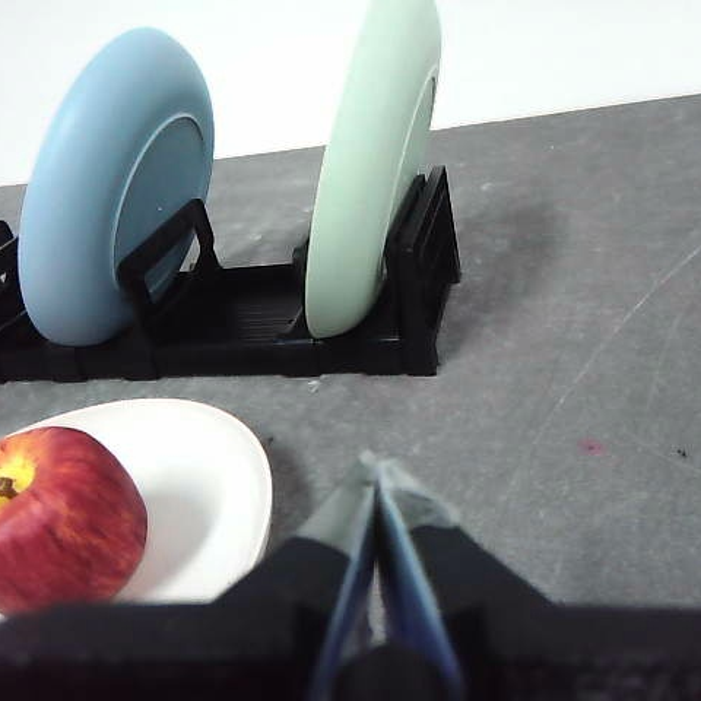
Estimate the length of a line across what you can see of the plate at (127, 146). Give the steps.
Real size ≈ 17.9 cm
Edge pixels: (30, 319), (190, 56)
Size in the image = √((190 − 30)² + (319 − 56)²) = 308 px
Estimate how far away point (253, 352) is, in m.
0.392
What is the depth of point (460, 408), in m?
0.337
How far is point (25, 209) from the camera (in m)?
0.318
